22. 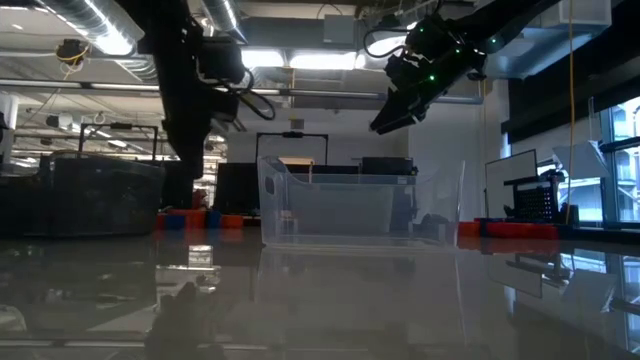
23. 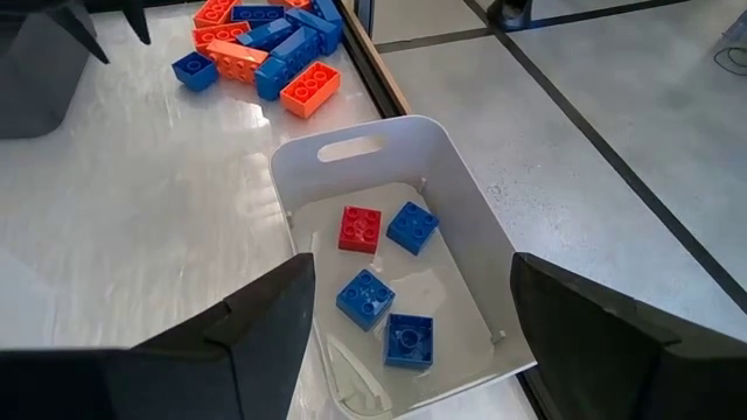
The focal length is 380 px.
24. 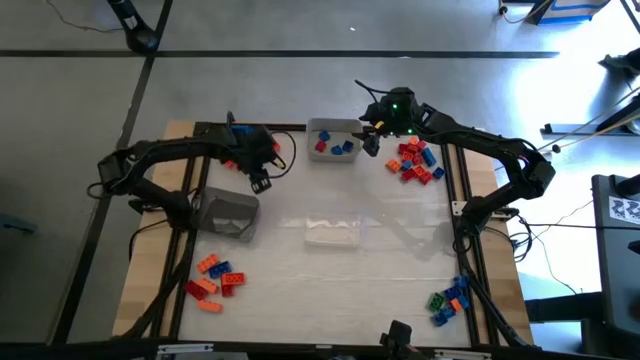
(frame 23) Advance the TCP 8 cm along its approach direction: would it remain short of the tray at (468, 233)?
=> Yep
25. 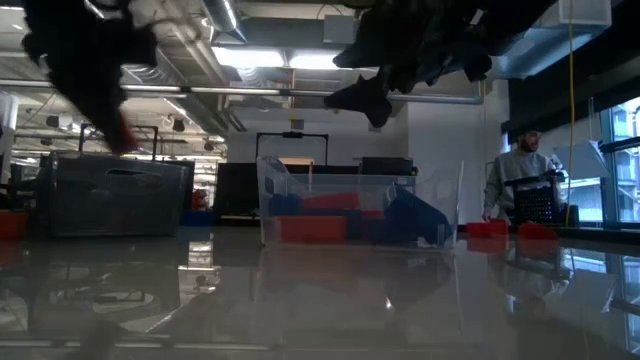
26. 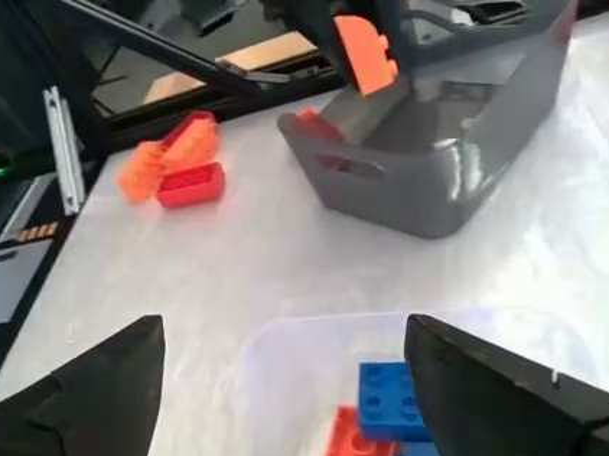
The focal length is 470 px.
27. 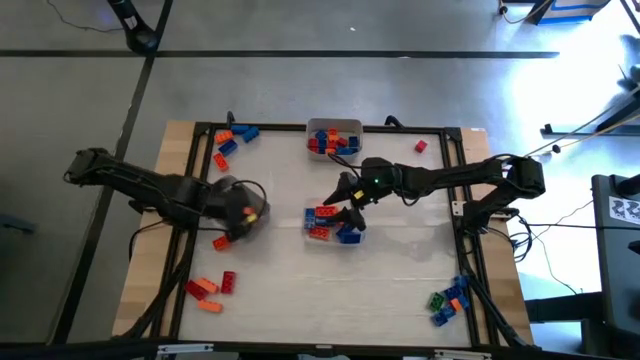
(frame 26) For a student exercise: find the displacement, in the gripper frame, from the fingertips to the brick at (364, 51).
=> 6.5 cm right, 7.4 cm up, 20.8 cm forward
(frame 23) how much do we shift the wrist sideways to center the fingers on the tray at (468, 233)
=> 6.1 cm right
